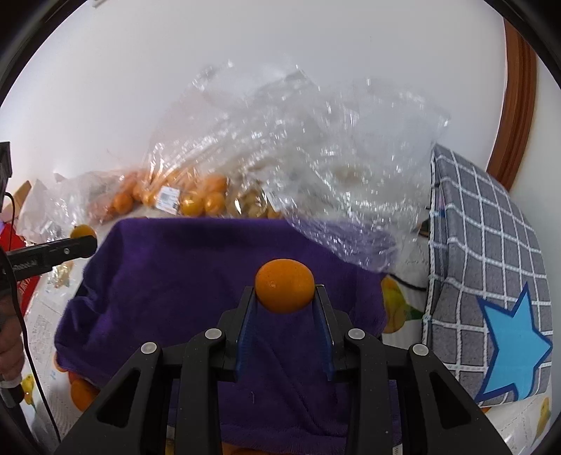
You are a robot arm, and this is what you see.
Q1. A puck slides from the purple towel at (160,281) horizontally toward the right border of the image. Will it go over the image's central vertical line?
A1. Yes.

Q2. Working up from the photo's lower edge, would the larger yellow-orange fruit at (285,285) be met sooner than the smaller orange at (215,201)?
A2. Yes.

